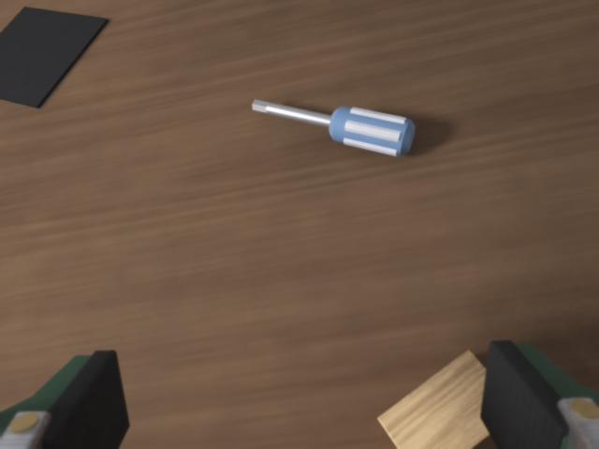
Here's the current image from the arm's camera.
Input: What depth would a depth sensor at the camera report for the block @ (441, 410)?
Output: 5.7 inches
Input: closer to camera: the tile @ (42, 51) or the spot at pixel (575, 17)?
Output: the spot at pixel (575, 17)
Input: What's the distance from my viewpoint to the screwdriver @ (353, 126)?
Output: 8.5 inches
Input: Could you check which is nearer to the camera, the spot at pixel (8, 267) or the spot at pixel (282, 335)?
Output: the spot at pixel (282, 335)
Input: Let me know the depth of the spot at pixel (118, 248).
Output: 9.0 inches
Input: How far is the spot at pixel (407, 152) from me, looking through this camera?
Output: 8.8 inches
